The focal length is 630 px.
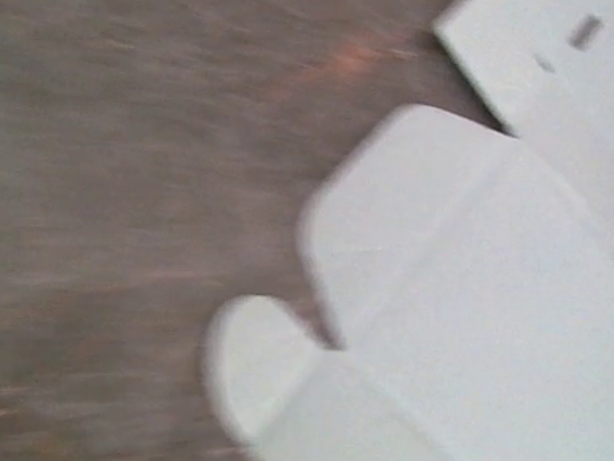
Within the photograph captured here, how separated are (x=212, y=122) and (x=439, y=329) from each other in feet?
0.325

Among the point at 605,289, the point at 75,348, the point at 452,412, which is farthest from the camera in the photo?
the point at 605,289

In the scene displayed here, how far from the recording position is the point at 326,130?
0.205 m

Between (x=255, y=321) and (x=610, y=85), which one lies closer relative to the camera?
(x=255, y=321)

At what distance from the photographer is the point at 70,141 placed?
0.178m

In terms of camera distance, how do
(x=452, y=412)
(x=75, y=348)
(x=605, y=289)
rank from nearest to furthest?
1. (x=75, y=348)
2. (x=452, y=412)
3. (x=605, y=289)

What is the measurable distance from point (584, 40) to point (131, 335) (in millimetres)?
208

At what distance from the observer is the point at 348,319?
7.79 inches

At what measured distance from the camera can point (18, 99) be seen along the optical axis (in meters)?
0.176

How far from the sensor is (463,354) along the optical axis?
0.690 ft

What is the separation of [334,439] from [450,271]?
0.069 meters

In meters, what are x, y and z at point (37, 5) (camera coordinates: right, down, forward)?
(-0.072, -0.061, 0.181)

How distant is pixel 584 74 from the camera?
0.814 feet

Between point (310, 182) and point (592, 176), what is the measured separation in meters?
0.121

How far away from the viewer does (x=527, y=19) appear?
241 mm

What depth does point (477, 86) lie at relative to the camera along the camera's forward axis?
22.8 cm

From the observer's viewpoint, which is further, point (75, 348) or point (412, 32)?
point (412, 32)

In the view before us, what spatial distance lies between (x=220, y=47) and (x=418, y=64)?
0.228 ft

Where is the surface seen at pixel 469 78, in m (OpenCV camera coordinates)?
(0.060, -0.056, 0.227)

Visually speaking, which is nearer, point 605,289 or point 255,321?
point 255,321

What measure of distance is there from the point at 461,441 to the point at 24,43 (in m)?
0.178

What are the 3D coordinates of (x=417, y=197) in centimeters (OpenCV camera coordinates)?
(3.8, -1.1, 21.3)

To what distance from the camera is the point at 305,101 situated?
0.204 meters
